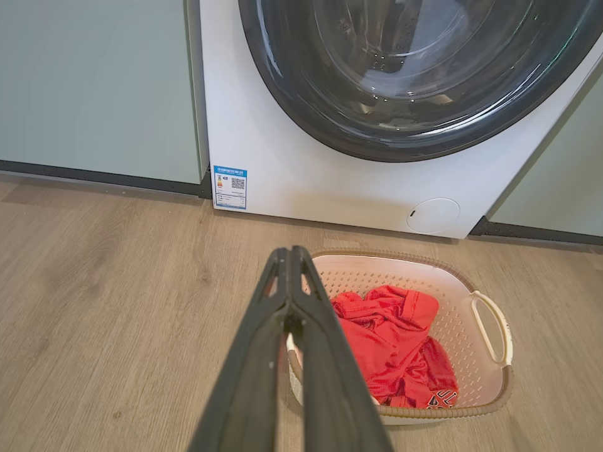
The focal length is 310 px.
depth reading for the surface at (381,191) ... 63.6 cm.
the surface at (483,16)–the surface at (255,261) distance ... 56.0 cm.
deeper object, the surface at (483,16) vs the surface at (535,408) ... The surface at (535,408).
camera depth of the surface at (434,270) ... 50.6 cm.
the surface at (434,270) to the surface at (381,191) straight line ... 20.2 cm.
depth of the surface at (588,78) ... 47.6 cm.
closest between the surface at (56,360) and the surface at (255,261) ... The surface at (56,360).
